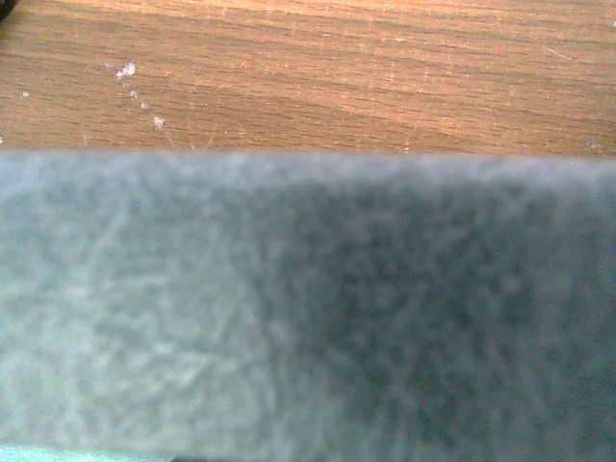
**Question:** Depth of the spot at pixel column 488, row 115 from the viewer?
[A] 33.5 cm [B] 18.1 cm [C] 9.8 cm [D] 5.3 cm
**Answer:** C

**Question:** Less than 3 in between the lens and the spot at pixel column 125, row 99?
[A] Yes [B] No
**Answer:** B

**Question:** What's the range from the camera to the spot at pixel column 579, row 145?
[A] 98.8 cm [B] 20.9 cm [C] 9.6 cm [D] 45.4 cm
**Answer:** C

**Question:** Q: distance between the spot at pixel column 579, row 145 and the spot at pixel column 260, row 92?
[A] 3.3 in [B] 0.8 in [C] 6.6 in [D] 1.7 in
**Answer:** A

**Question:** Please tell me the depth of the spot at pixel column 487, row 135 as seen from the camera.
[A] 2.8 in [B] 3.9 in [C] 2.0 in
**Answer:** B

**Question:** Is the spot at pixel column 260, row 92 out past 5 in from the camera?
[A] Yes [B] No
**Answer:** B

